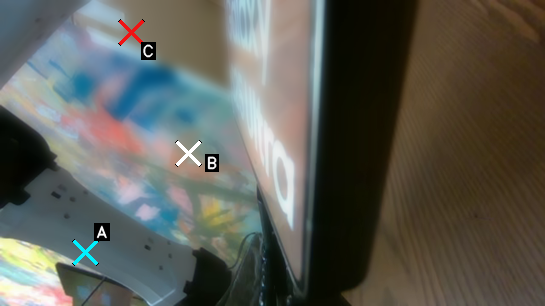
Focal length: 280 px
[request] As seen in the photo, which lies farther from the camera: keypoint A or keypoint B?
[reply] keypoint B
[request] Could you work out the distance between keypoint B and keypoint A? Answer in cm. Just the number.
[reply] 74.9
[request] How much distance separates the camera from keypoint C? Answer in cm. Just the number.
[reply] 70.8
